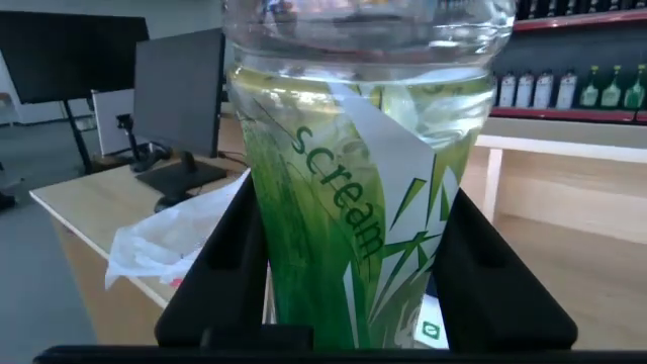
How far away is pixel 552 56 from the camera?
1.618 m

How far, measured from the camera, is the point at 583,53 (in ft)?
5.022

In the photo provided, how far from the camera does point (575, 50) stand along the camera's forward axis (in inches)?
60.92
